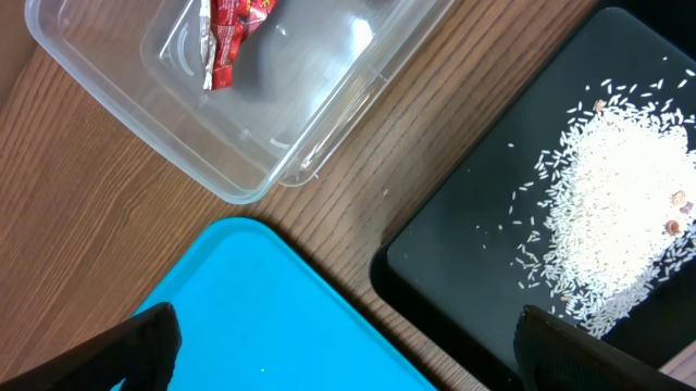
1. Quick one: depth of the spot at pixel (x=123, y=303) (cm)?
35.3 cm
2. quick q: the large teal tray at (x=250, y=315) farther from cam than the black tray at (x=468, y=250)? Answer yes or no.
yes
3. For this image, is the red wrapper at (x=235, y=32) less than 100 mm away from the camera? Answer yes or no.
no
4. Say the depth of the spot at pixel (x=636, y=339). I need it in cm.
26.3 cm
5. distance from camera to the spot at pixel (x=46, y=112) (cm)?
34.1 cm
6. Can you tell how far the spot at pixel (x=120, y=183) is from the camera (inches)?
13.2 in
